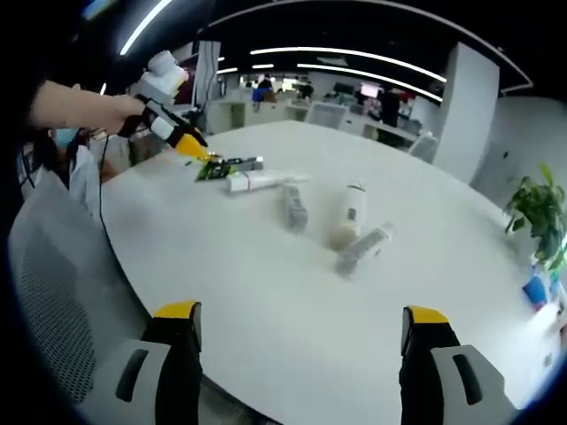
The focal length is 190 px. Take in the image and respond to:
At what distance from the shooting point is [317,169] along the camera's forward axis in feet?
1.543

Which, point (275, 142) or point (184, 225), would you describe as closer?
point (184, 225)

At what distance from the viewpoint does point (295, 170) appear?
0.449 m

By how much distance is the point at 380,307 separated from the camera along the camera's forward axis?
18.6cm

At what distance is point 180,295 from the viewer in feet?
0.558

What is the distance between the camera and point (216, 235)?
0.819 ft

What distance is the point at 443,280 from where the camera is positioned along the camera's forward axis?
21.8 centimetres

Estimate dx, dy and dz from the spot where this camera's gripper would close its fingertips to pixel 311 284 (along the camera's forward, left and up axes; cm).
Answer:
(7.9, -0.9, -1.8)

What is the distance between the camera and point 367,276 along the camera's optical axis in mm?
221

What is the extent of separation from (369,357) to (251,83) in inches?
230.27

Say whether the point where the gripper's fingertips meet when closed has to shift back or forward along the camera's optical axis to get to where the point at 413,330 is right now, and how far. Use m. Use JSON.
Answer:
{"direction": "back", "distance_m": 0.061}

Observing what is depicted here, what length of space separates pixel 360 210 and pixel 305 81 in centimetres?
562.8

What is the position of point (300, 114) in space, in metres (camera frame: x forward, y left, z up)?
(2.337, -0.094, 1.499)

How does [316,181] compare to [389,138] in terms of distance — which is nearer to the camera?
[316,181]

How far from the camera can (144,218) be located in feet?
0.843

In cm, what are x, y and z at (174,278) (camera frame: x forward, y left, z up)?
(18.5, 14.4, -6.9)

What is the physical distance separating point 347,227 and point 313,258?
0.062m

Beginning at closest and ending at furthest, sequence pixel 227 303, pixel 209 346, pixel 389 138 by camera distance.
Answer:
pixel 209 346 < pixel 227 303 < pixel 389 138

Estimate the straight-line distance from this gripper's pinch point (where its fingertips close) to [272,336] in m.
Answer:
0.069

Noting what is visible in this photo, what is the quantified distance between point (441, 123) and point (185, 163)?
3.128m

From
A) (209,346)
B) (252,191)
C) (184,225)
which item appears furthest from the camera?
(252,191)

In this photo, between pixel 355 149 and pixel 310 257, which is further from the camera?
pixel 355 149

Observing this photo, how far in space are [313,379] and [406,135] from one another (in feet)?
8.978

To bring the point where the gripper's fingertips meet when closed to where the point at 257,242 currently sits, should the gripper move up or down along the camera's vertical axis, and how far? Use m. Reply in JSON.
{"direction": "up", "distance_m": 0.027}

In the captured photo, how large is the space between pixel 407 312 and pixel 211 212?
0.294 meters

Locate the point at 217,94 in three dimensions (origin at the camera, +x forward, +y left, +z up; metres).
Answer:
(3.318, 1.761, 2.918)

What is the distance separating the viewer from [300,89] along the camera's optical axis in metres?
4.203
